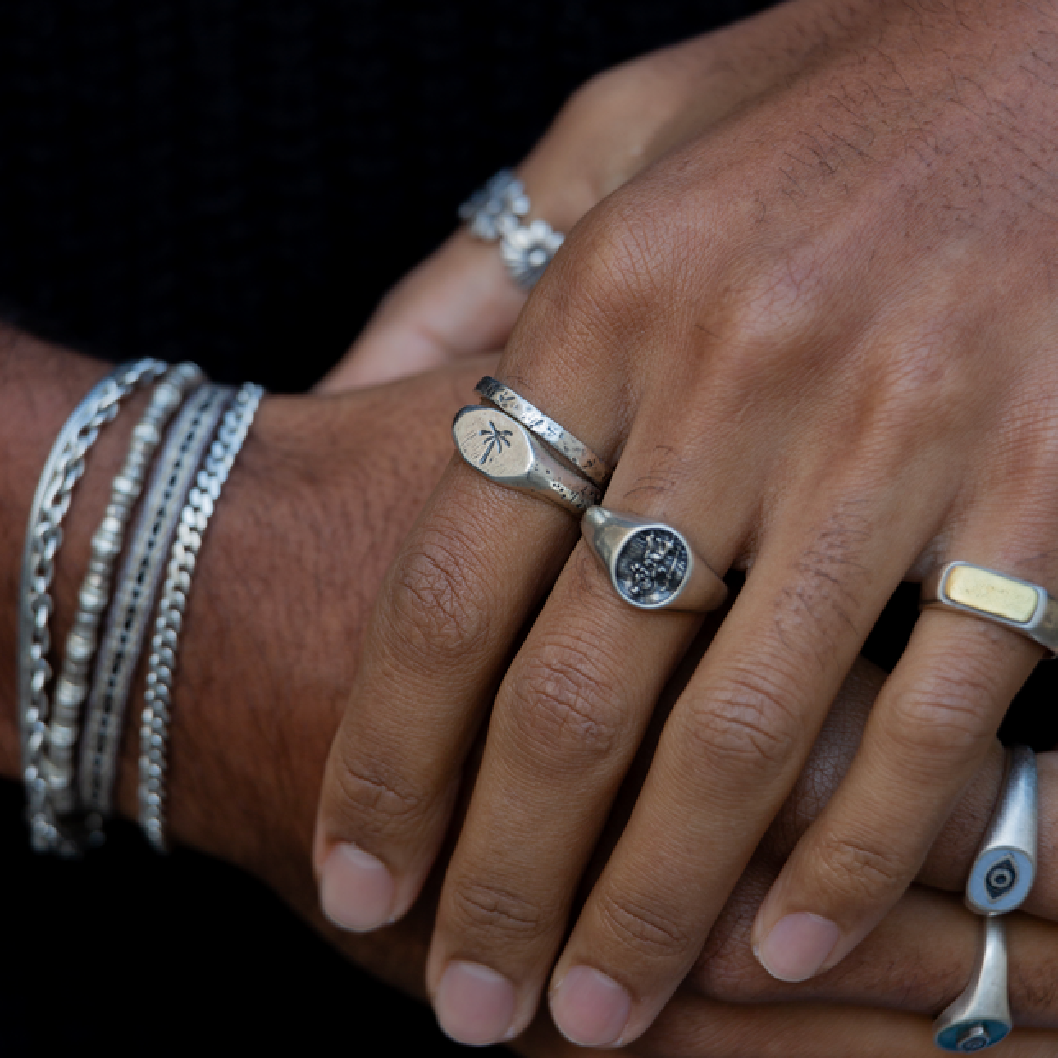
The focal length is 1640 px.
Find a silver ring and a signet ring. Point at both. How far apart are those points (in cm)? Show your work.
Silver ring: pixel (1007, 842), depth ≈ 21.6 cm
Signet ring: pixel (519, 460), depth ≈ 21.1 cm
Gap across the image ≈ 8.2 cm
Depth gap = 21.6 - 21.1 = 0.5 cm
Straight-line distance = √(gap across the image² + depth gap²) = √(8.2² + 0.5²) = 8.2 cm
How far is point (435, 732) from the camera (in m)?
0.22
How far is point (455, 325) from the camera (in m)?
0.29
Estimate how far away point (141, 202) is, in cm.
31.6
